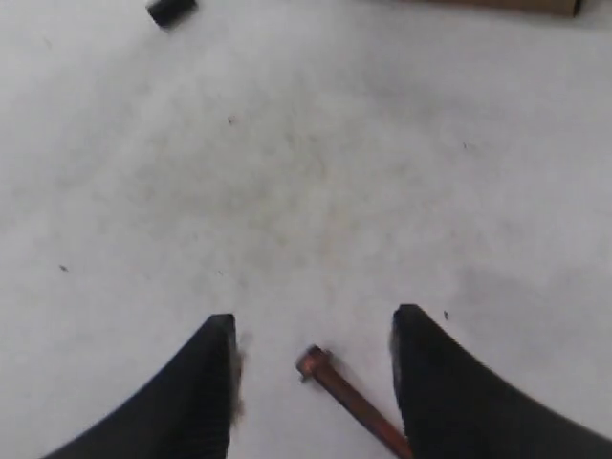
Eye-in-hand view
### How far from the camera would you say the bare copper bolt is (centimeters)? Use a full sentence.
Looking through the camera, the bare copper bolt is about 21.6 cm away.

